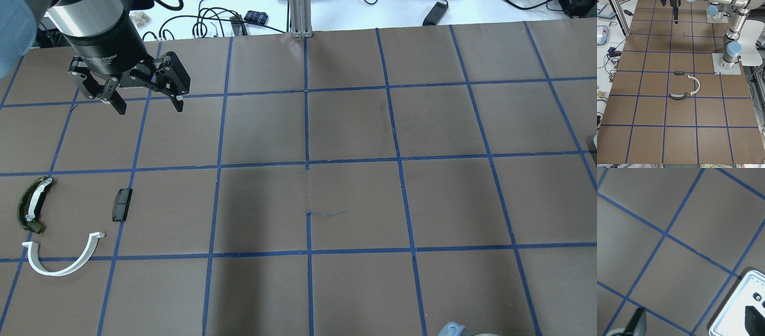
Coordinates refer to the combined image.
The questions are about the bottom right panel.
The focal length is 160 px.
how far between the tray located at (737, 315) and the point at (618, 309)
A string stretched from the tray located at (737, 315) to the point at (618, 309) would measure 37.6 cm.

Tell me the distance from the viewpoint to the tray located at (737, 315).
In this image, the depth of the tray located at (737, 315) is roughly 51.2 cm.

Measure how far the point at (644, 245) and the point at (629, 260) are from each other.
The point at (644, 245) and the point at (629, 260) are 6.7 cm apart.

Please report the distance between the lens and the point at (616, 175).
The point at (616, 175) has a depth from the camera of 46.8 cm.

